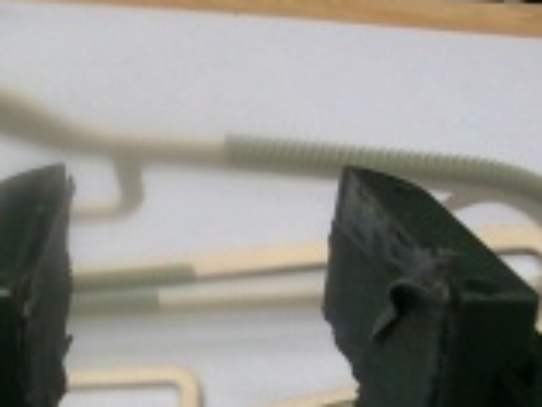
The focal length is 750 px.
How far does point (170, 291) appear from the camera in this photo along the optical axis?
284 millimetres

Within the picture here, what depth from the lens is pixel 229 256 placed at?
0.30 m

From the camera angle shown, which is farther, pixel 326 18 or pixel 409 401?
pixel 326 18

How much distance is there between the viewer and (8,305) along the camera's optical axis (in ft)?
0.22

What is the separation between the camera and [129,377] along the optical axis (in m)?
0.25

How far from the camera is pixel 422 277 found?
0.272 feet

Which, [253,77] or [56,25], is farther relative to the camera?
[56,25]

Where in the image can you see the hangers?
[122, 150]

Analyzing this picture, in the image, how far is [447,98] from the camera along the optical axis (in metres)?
0.39

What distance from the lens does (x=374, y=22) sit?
51.3cm

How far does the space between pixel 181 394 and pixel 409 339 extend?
0.17 metres

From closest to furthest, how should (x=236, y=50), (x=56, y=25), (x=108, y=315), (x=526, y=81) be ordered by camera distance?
(x=108, y=315) < (x=526, y=81) < (x=236, y=50) < (x=56, y=25)

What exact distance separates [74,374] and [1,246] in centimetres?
18.7

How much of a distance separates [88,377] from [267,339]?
0.06 m

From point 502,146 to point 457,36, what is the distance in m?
0.12

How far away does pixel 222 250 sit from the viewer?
11.94 inches

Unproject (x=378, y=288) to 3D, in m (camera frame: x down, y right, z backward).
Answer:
(0.010, 0.012, -0.095)

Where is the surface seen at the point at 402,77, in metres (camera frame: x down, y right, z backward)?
(-0.066, 0.066, -0.413)
